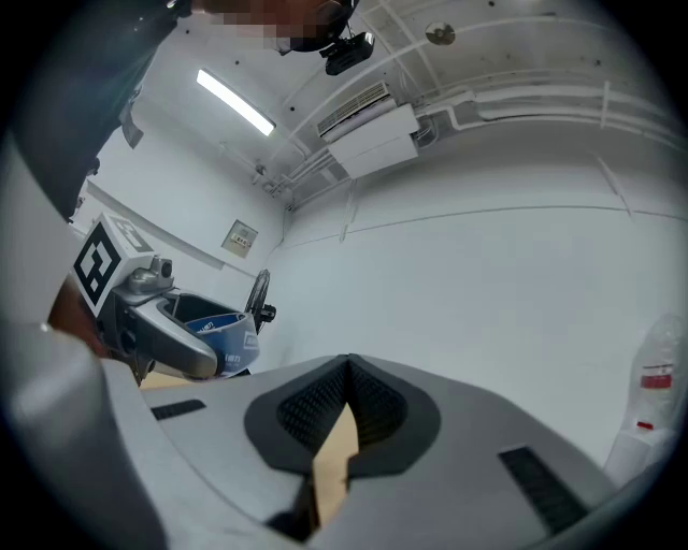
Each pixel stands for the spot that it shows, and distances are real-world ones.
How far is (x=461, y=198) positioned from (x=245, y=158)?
303.1 centimetres

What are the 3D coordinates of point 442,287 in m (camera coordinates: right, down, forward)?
(0.596, 0.073, 0.912)

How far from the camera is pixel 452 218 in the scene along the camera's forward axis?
3.399ft

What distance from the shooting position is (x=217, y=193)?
2.162 meters

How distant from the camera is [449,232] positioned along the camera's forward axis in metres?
1.010

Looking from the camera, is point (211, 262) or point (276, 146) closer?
point (276, 146)

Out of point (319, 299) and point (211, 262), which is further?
point (211, 262)

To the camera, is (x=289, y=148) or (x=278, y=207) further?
(x=278, y=207)

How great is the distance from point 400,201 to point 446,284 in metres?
0.961

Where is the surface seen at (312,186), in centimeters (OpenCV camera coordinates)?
(-57.8, -154.8, 257.0)

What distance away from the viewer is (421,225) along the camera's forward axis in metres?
1.190

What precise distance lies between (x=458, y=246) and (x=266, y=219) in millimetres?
3085

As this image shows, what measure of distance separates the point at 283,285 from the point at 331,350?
134.4 centimetres

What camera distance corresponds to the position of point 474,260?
0.834 meters

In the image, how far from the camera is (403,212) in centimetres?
137.0

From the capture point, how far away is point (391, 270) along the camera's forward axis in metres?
1.205

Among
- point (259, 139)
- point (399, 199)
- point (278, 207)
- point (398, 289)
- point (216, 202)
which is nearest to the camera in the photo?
point (398, 289)

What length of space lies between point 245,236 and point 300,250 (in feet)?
4.005

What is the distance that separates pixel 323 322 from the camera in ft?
4.721

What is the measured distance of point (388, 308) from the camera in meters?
1.093

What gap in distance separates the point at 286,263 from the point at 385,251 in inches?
65.87

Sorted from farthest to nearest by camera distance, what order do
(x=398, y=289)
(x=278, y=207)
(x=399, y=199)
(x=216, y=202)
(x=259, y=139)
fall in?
1. (x=278, y=207)
2. (x=216, y=202)
3. (x=259, y=139)
4. (x=399, y=199)
5. (x=398, y=289)

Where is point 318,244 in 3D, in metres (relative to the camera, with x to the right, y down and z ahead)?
(-0.345, -0.400, 2.036)
